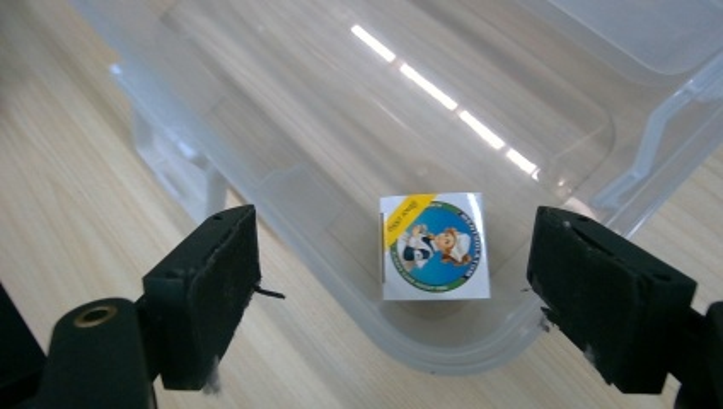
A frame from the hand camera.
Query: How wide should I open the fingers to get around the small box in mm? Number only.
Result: 42
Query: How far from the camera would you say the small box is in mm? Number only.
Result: 155
